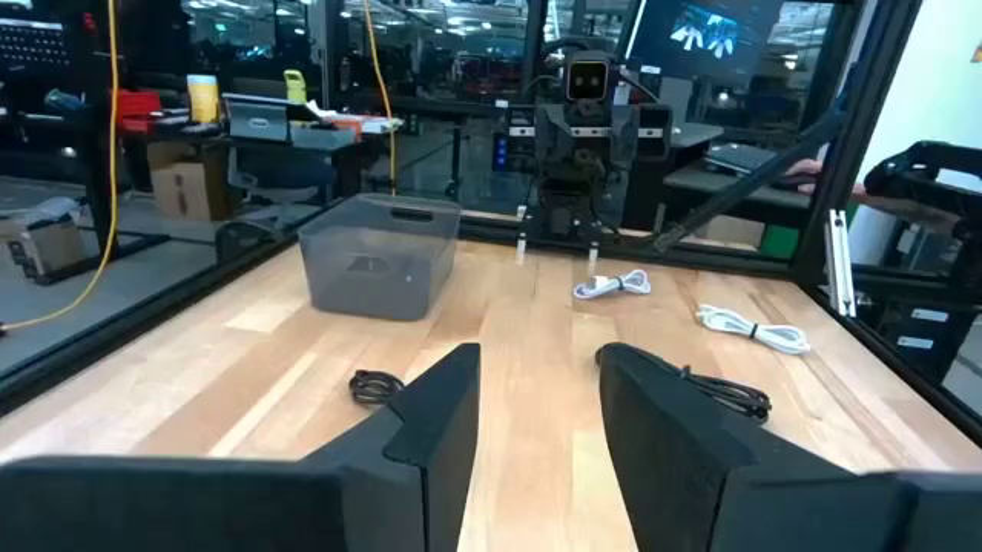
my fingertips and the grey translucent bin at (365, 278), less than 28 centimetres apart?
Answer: no
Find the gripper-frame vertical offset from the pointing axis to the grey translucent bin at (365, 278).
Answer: down by 11.3 centimetres
